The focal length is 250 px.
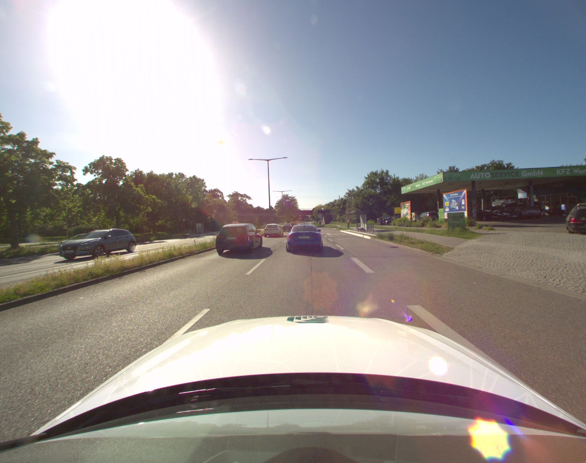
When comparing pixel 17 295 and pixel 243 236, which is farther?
pixel 243 236

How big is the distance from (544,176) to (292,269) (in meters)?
33.2

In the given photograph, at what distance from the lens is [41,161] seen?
2384 centimetres

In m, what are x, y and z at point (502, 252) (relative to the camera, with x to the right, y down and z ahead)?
(8.35, 0.82, 9.63)

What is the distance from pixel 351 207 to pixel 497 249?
62.5 metres

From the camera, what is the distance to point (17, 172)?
22887 millimetres

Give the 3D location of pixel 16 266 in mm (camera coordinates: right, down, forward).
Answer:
(-13769, 1697, 13250)

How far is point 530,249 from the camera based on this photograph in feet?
31.3

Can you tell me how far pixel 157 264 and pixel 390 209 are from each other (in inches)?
2166

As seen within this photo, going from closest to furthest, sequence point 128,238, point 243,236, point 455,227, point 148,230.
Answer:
point 243,236 < point 128,238 < point 455,227 < point 148,230

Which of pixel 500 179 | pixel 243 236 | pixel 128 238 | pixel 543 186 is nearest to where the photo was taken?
pixel 243 236

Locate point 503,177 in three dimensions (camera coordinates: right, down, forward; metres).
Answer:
(23.07, -5.78, 26.08)

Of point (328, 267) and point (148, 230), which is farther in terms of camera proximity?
point (148, 230)

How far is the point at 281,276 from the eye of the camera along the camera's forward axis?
7297 millimetres

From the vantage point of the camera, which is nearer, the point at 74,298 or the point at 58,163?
the point at 74,298

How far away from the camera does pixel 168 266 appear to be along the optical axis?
9620 mm

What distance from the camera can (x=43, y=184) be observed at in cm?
2700

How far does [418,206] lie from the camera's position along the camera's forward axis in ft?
184

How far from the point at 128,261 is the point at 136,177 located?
174ft

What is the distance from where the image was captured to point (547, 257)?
26.0 feet

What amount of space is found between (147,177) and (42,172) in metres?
29.7

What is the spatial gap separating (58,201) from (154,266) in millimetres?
24212

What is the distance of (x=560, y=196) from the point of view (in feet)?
104
